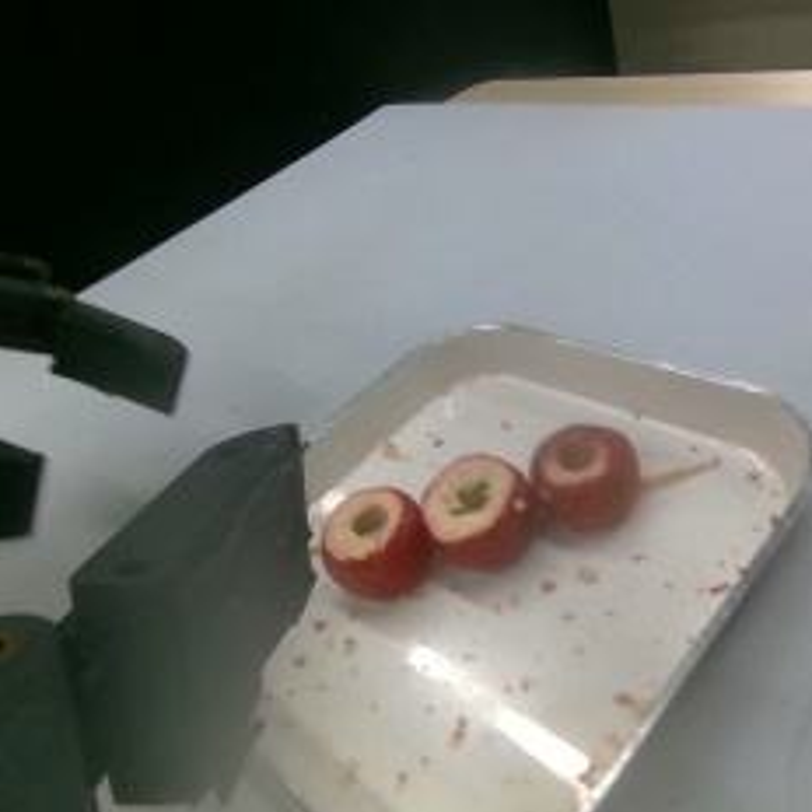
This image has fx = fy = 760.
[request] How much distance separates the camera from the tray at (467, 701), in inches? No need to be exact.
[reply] approx. 7 in
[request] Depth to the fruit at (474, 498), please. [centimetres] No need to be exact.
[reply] approx. 20 cm
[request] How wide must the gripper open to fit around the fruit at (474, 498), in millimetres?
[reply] approx. 28 mm
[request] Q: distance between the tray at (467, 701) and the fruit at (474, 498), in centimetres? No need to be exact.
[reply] approx. 5 cm
